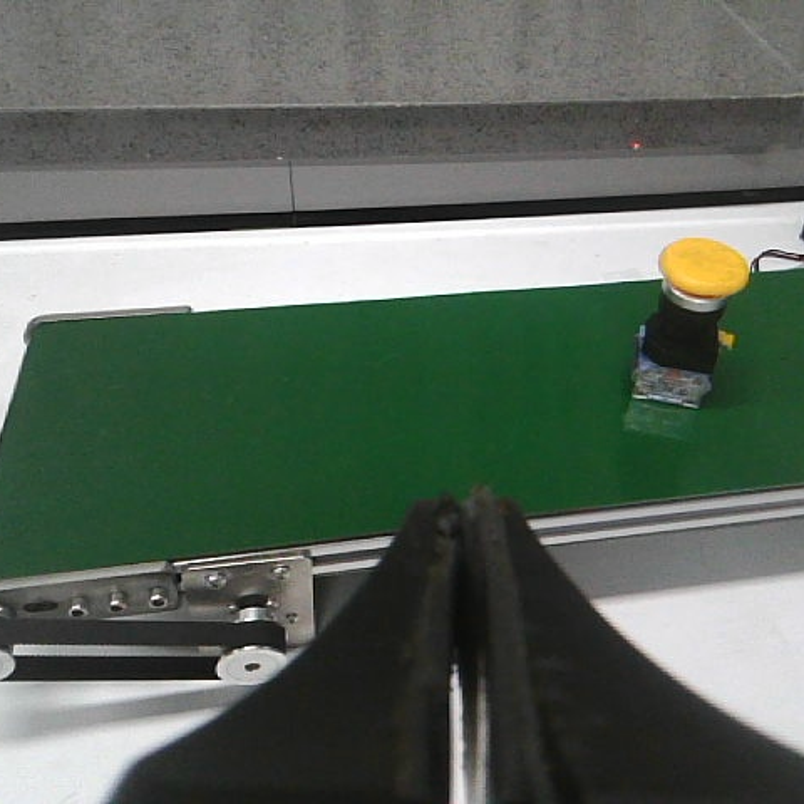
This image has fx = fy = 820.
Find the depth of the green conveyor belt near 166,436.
Roughly 36 centimeters.
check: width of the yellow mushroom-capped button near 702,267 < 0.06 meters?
Yep
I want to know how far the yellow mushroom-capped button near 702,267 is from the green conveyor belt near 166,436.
About 24 centimeters, straight-line.
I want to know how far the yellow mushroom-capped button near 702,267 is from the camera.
Estimated at 34 centimeters.
